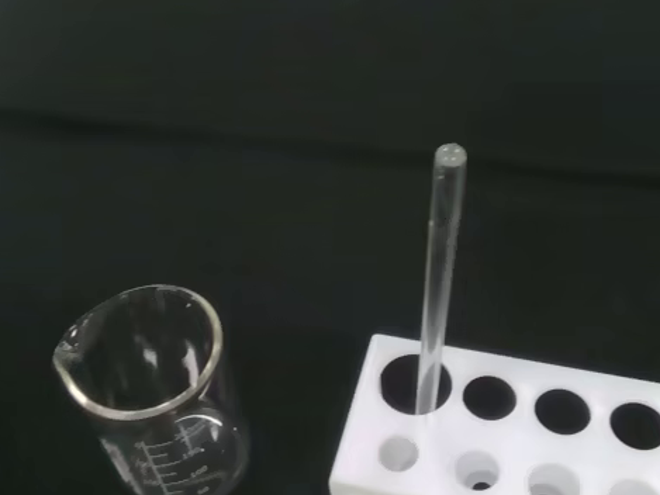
**The rack at (557, 474) and point (415, 296): which is further from the camera?**
point (415, 296)

**Where along the depth axis is point (230, 235), counting from the camera, in cm? Roughly is fine.**
54 cm

**Does point (528, 432) appear deeper in the image than point (55, 445)?**
nope

**For this image, is point (56, 456) less than 22 cm away from the camera?**
nope

**Going by depth from the camera, is point (584, 197) the nearer one relative to point (603, 452)?**
nope

**What is the true 3D distance from point (56, 456) to the rack at (557, 474), in cm? Roughly is fine.**
26 cm

